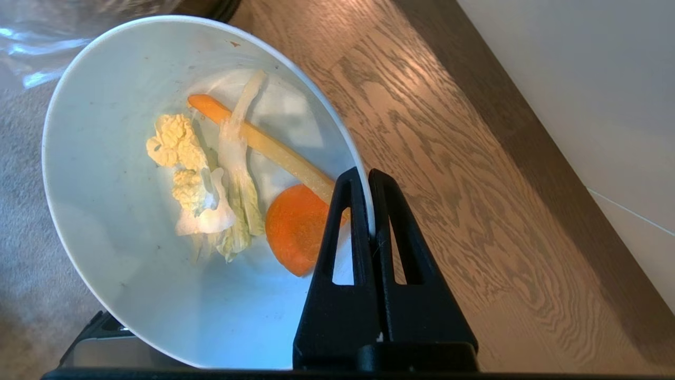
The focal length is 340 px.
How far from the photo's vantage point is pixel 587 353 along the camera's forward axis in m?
0.82

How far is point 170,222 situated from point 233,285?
43mm

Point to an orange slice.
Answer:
(295, 226)

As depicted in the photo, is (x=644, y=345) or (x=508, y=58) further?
(x=644, y=345)

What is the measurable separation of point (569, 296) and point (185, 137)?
88.6 cm

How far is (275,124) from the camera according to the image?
0.480ft

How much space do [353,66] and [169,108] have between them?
497 millimetres

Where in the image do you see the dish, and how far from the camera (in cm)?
[131,254], 14.9 cm

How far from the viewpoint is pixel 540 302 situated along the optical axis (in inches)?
30.16

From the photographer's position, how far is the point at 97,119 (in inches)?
5.04

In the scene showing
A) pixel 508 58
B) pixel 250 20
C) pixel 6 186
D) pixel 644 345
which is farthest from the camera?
pixel 644 345

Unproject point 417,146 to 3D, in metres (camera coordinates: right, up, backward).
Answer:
(0.148, 0.086, -0.643)

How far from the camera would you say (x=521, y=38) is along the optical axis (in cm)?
37.1

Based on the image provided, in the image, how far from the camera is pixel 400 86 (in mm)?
606

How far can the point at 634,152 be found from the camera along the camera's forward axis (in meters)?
0.33

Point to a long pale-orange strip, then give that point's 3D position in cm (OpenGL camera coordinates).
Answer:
(264, 145), at (-3.2, 2.0, -14.4)

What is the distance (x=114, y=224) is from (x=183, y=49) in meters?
0.08

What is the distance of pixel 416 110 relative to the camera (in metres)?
0.62

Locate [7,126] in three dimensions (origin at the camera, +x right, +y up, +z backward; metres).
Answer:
(-0.627, 0.125, -0.634)

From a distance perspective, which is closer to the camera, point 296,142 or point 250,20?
point 296,142
